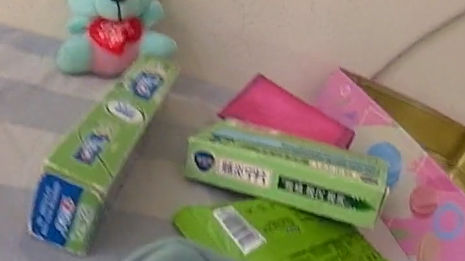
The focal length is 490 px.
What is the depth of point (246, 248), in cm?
24.7
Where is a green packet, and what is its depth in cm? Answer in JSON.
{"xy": [322, 254], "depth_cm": 25.7}
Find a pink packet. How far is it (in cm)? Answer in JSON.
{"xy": [268, 105], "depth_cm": 38.4}
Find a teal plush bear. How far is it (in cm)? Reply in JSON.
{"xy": [113, 6], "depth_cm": 35.3}
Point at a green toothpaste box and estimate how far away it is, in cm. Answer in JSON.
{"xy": [80, 179], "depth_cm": 20.2}
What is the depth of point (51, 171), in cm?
20.1
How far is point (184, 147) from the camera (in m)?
0.35
